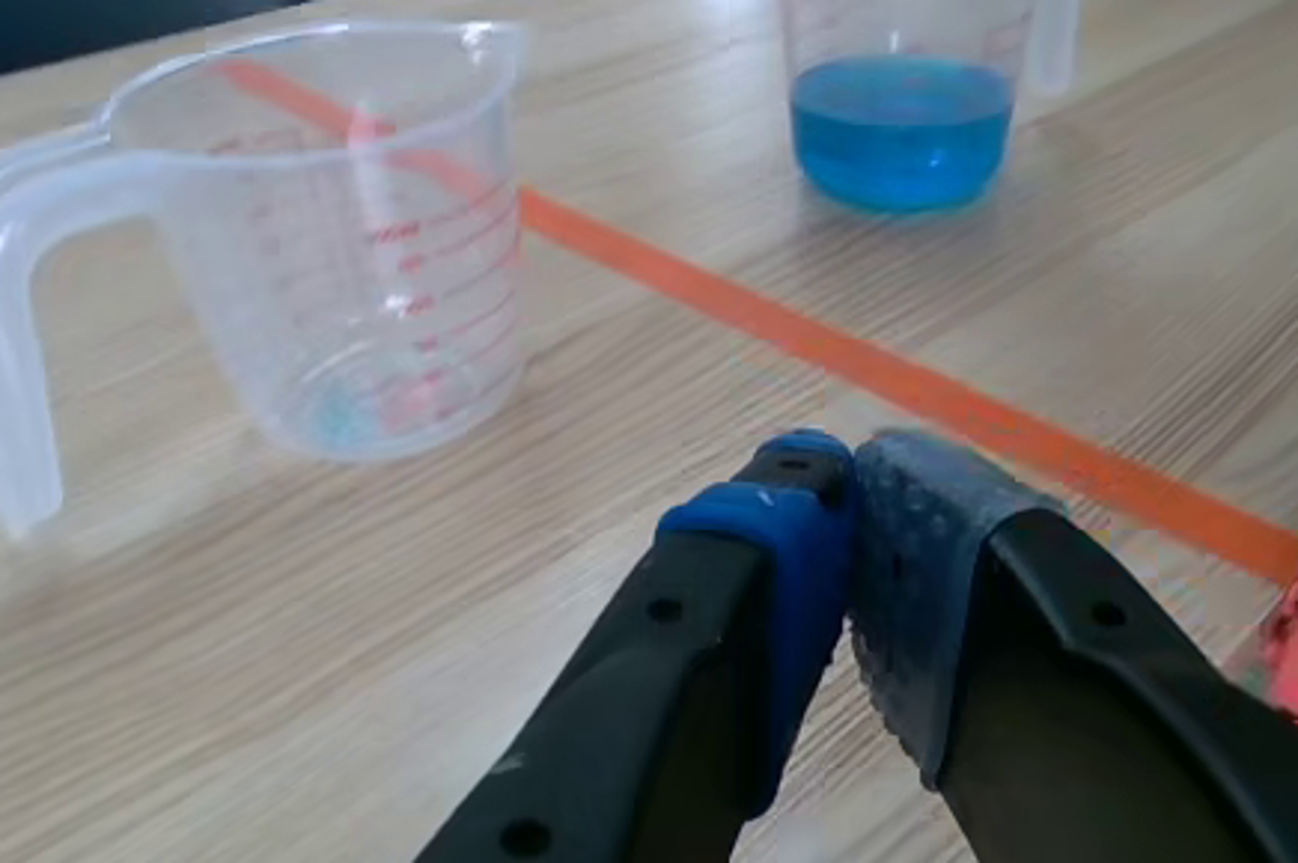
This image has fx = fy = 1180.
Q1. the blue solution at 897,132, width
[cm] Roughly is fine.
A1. 5

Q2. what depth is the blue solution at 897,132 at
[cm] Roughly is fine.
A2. 39

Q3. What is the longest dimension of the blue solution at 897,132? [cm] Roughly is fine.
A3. 7

